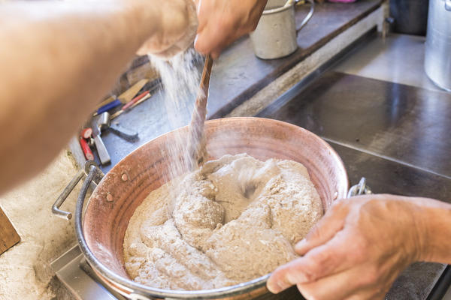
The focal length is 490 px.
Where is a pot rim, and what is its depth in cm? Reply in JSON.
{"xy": [169, 292], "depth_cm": 53.8}
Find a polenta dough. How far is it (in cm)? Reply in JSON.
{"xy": [222, 224], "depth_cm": 67.6}
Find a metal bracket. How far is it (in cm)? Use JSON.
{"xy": [71, 188], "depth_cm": 74.1}
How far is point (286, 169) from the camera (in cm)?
74.3
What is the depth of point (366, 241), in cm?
52.6
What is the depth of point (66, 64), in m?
0.385
